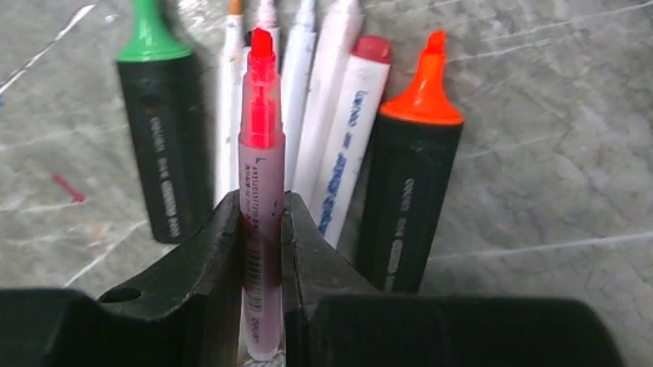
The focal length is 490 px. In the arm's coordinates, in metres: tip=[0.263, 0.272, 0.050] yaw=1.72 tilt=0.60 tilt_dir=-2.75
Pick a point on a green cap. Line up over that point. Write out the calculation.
Green cap: at (152, 43)
Going straight down, the gripper lands at: (277, 175)
Gap right in the picture ≈ -0.042 m
Gap up in the picture ≈ 0.046 m
Picture right, in the arm's axes = (cos(yaw), sin(yaw)) = (cos(1.72), sin(1.72)) = (-0.149, 0.989)
Picture up, in the arm's axes = (-sin(yaw), cos(yaw)) = (-0.989, -0.149)
Move = gap right * picture right + gap up * picture up = -0.042 * (-0.149, 0.989) + 0.046 * (-0.989, -0.149) = (-0.039, -0.048) m
Goal = tip + move = (0.263, 0.272) + (-0.039, -0.048) = (0.224, 0.224) m
Distance to move = sqrt((-0.039)^2 + (-0.048)^2) = 0.062 m
Already lined up (within 0.02 m)? 0.062 >= 0.02, so no
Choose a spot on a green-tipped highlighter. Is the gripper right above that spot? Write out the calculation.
Green-tipped highlighter: at (159, 70)
Going straight down, the gripper lands at: (277, 175)
Gap right in the picture ≈ -0.039 m
Gap up in the picture ≈ 0.037 m
Picture right, in the arm's axes = (cos(yaw), sin(yaw)) = (cos(1.72), sin(1.72)) = (-0.149, 0.989)
Picture up, in the arm's axes = (-sin(yaw), cos(yaw)) = (-0.989, -0.149)
Move = gap right * picture right + gap up * picture up = -0.039 * (-0.149, 0.989) + 0.037 * (-0.989, -0.149) = (-0.031, -0.044) m
Goal = tip + move = (0.263, 0.272) + (-0.031, -0.044) = (0.232, 0.228) m
Distance to move = sqrt((-0.031)^2 + (-0.044)^2) = 0.054 m
Lined up (within 0.02 m)? 0.054 >= 0.02, so no
